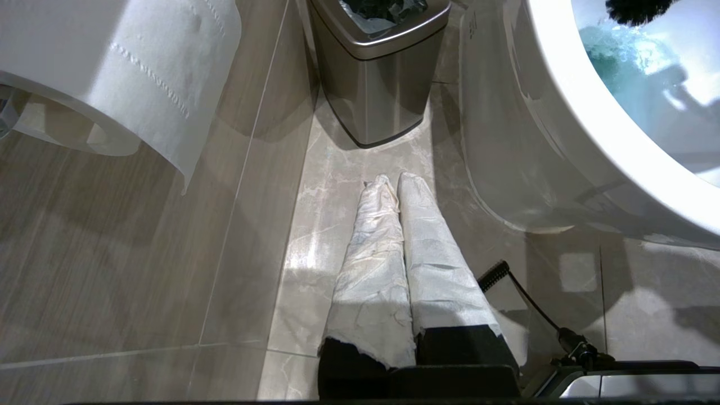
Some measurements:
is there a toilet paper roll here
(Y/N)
Y
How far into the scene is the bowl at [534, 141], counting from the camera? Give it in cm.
43.0 cm
